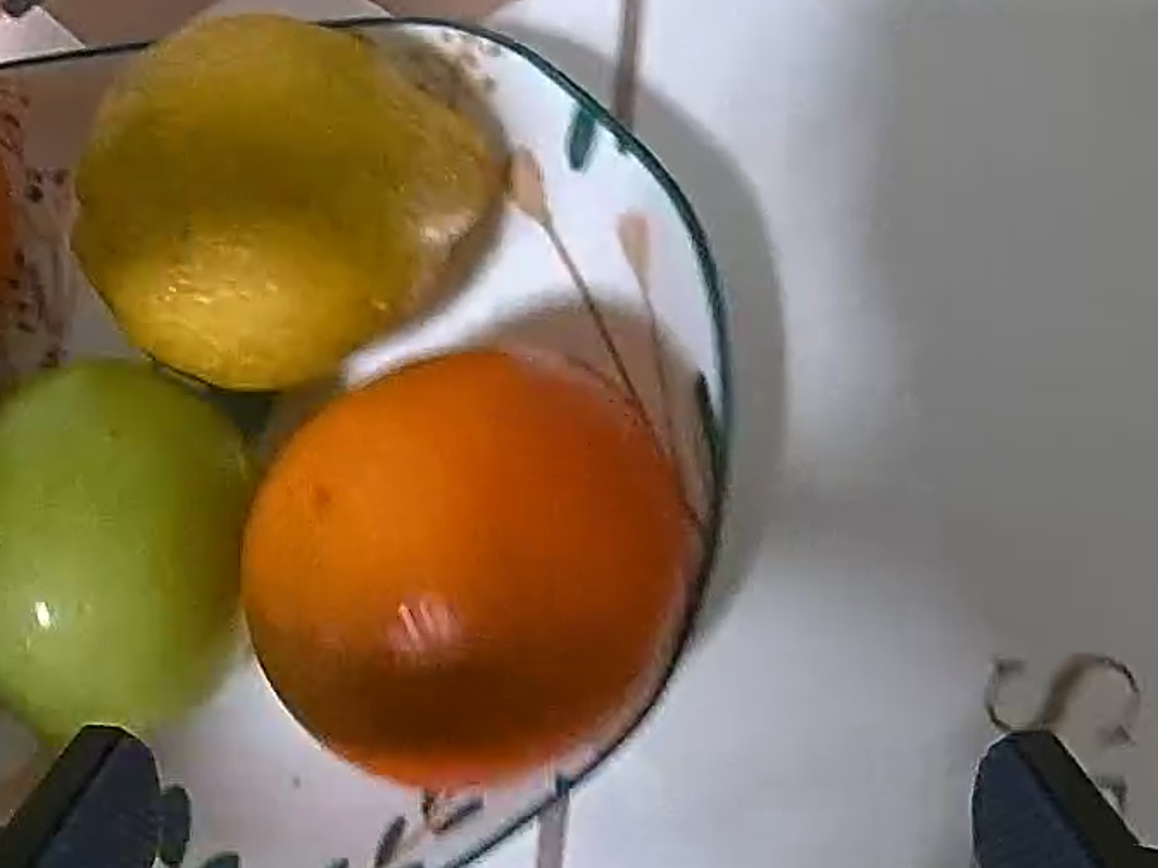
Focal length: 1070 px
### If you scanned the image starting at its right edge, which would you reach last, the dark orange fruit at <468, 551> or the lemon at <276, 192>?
the lemon

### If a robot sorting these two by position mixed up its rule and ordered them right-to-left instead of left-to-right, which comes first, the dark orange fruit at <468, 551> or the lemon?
the dark orange fruit

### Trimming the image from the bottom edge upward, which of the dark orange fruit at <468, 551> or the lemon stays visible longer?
the lemon

